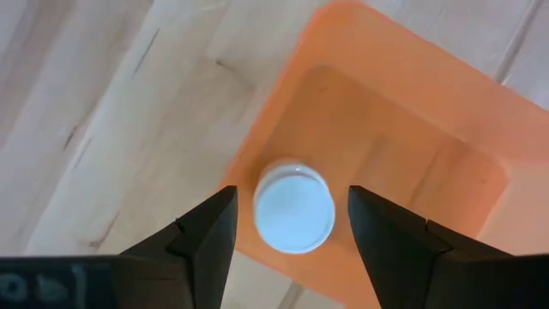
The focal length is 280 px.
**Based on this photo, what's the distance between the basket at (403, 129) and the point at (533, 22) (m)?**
0.116

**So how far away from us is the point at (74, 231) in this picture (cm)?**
19.5

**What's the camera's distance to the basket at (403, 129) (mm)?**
195

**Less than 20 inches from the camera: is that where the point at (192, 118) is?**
Yes.

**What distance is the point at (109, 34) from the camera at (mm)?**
189

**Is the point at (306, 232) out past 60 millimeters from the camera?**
Yes.

